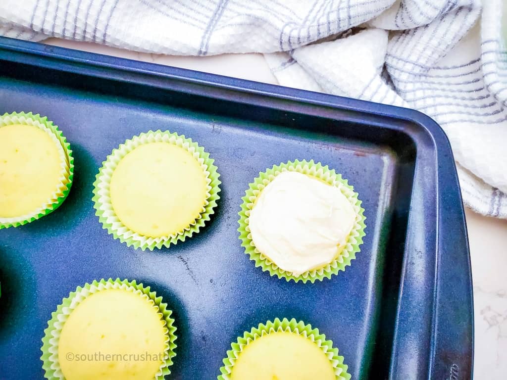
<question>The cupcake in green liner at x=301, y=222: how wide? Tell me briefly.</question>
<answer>65 mm, roughly.</answer>
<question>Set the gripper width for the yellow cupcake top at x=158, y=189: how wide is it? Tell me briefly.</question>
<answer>Maybe 53 mm.</answer>
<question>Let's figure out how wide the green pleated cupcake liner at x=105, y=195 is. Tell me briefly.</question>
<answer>It measures about 72 mm.</answer>
